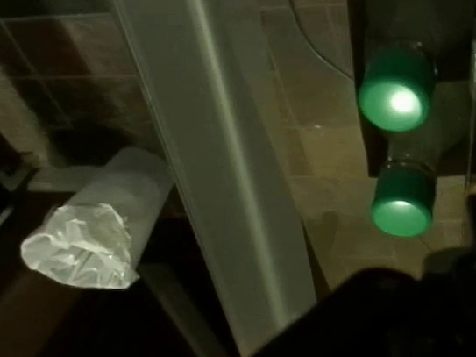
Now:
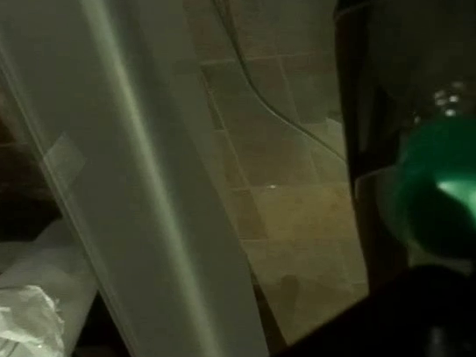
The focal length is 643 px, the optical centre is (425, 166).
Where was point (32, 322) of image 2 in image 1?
[104, 235]
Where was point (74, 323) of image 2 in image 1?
[139, 239]
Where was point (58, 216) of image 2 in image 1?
[127, 143]
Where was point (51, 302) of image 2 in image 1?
[120, 219]
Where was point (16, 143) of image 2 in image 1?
[92, 76]
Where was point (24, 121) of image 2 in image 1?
[129, 48]
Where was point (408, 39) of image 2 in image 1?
out of view
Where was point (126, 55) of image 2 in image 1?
[206, 0]
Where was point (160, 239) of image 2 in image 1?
[224, 147]
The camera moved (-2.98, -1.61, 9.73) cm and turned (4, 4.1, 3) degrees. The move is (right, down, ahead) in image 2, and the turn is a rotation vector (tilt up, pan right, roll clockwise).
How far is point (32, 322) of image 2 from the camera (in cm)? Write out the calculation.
In image 1: (104, 235)
Lens distortion: small
With the camera's turn undone = (104, 235) rotated by (-4, -4.1, -3) degrees = (46, 303)
Shift in y = 303 − 322 = -19 px
Pixels from centre = 303 − 166 = 137 px
Depth = (focal length × move down − pixels from centre × move ahead) ÷ shift = (643 × (-1.61) − 137 × 9.73) ÷ (-19) = (-1035.23 − 1333.01) ÷ (-19) = -2368.24 ÷ (-19) = 124.6 cm
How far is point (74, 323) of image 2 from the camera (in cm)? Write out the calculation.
In image 1: (139, 239)
Lens distortion: small
With the camera's turn undone = (139, 239) rotated by (-4, -4.1, -3) degrees = (84, 305)
Shift in y = 305 − 323 = -18 px
Pixels from centre = 305 − 166 = 139 px
Depth = (focal length × move down − pixels from centre × move ahead) ÷ shift = (643 × (-1.61) − 139 × 9.73) ÷ (-18) = (-1035.23 − 1352.47) ÷ (-18) = -2387.7 ÷ (-18) = 132.6 cm
